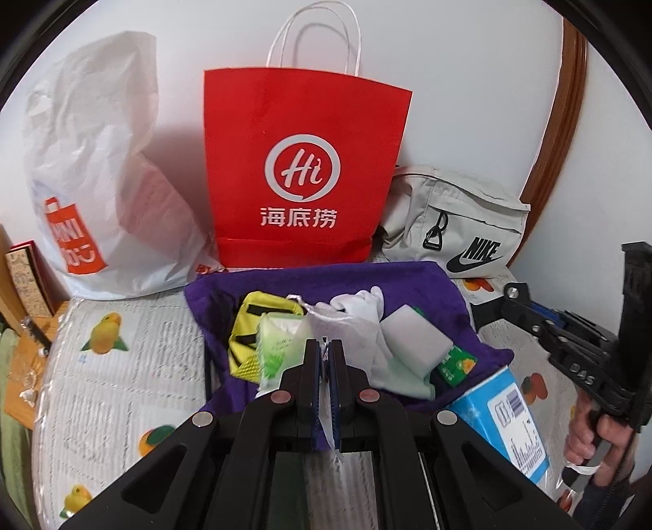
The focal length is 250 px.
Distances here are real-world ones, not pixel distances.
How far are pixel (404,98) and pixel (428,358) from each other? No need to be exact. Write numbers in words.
twenty-nine centimetres

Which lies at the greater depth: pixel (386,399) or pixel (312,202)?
pixel (312,202)

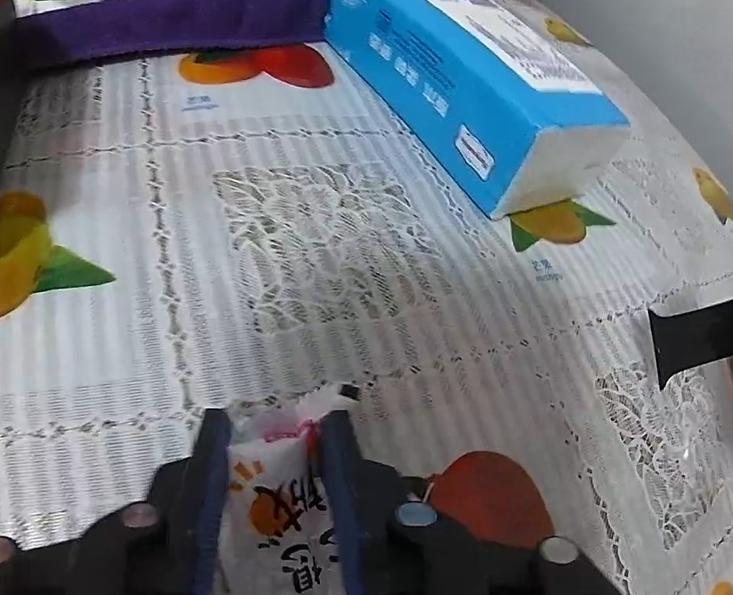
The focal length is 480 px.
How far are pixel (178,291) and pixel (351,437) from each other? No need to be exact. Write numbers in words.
eight centimetres

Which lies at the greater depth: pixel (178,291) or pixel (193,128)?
pixel (193,128)

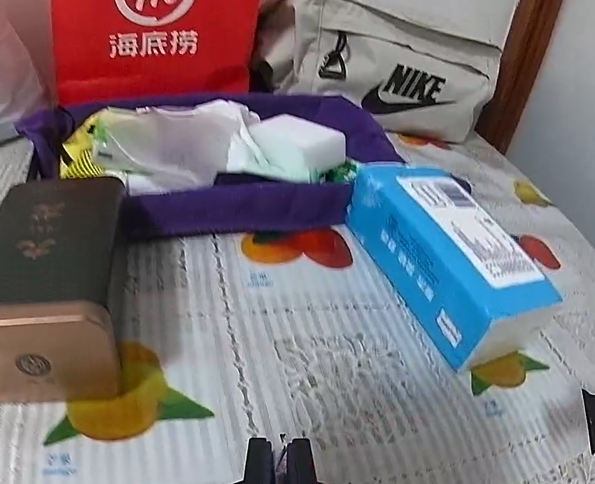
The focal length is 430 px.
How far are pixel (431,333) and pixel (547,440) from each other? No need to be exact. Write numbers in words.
eleven centimetres

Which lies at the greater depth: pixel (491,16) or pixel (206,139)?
pixel (491,16)

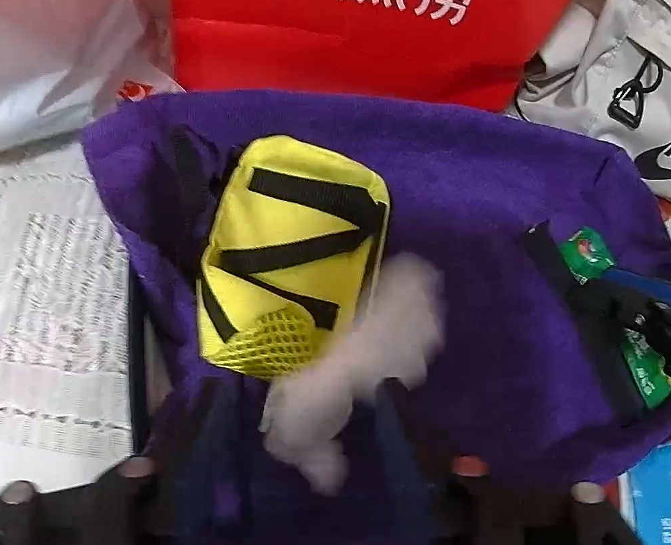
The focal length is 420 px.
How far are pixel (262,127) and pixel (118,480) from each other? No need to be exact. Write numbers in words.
seventeen centimetres

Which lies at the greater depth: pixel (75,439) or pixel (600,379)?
pixel (600,379)

